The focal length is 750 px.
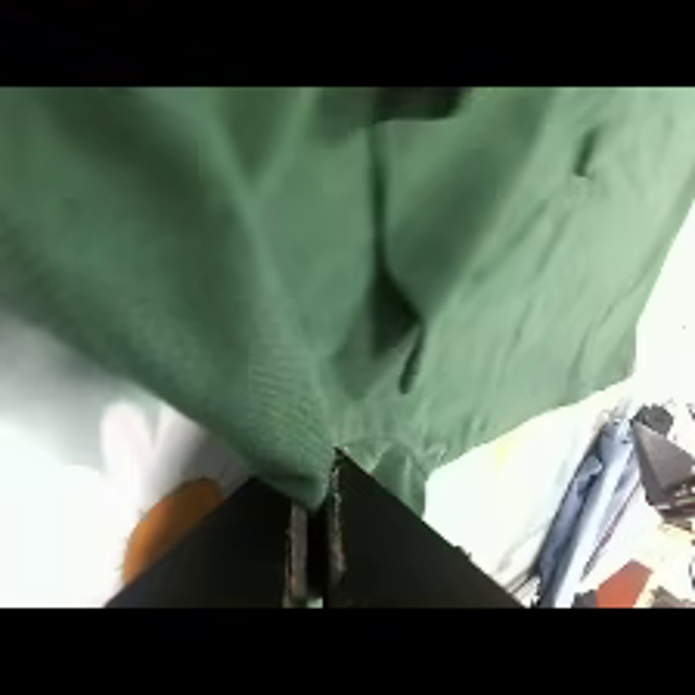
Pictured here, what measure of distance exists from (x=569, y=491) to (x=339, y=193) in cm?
64.5

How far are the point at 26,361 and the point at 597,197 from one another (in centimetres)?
32.5

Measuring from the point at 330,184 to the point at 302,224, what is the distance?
0.013 m

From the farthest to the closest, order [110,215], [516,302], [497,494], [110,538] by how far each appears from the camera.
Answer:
[497,494]
[516,302]
[110,538]
[110,215]

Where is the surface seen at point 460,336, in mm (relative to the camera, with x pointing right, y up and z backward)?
(59, 10, -324)

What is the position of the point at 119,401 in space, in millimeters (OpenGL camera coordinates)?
(-49, -10, -178)

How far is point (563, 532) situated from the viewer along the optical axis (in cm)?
80.2

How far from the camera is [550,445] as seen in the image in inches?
23.67

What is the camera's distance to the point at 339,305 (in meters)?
0.231

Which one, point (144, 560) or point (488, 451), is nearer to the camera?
point (144, 560)

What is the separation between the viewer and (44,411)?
0.527 ft

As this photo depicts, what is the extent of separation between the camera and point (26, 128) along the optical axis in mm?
127

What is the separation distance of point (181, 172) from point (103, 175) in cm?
1.6

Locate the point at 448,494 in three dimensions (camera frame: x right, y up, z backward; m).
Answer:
(0.072, -0.079, -0.435)

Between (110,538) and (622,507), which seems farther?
(622,507)

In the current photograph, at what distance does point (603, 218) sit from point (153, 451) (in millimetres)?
316

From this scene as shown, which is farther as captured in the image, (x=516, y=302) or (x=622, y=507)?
(x=622, y=507)

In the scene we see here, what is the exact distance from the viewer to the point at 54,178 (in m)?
0.134

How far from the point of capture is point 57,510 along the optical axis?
0.177m

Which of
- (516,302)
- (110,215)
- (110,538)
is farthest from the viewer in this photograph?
(516,302)

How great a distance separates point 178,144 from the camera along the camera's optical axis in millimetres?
144

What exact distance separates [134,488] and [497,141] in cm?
15.8

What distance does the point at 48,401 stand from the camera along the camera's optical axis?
0.527ft
